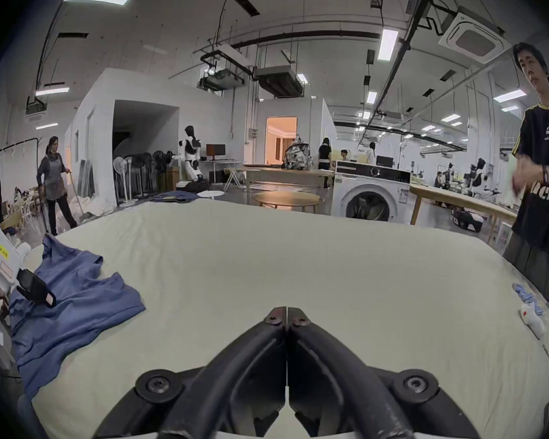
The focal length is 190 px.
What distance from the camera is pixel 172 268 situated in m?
0.410

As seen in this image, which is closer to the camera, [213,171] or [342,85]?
[213,171]

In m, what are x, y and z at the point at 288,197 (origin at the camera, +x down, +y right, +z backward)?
(-0.222, 0.144, -1.866)

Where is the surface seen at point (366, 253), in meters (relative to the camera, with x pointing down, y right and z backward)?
(0.103, 0.283, -0.523)

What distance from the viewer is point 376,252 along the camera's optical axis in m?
0.524

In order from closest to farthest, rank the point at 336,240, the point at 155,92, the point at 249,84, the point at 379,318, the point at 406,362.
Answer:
the point at 406,362 < the point at 379,318 < the point at 336,240 < the point at 155,92 < the point at 249,84

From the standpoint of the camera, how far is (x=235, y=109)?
18.373 feet

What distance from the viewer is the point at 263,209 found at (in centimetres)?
97.6

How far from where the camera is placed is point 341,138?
7.311 meters

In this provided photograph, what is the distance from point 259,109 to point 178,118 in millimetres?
3068

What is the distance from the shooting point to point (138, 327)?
23.2cm

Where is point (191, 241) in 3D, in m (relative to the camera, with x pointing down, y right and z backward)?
(0.069, -0.265, -0.554)

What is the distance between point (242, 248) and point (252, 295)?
0.203m

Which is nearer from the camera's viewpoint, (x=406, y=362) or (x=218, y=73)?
(x=406, y=362)

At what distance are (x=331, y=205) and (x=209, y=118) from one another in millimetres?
5444

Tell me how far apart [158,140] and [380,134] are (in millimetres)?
8211

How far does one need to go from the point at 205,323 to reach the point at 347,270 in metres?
0.349

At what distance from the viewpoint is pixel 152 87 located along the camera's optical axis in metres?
3.124

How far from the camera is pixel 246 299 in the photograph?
33.8cm

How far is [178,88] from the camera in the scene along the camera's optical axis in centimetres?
380.2

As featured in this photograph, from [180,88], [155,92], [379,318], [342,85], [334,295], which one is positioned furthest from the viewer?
[342,85]

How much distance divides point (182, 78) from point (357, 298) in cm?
652.4

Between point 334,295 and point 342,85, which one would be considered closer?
point 334,295
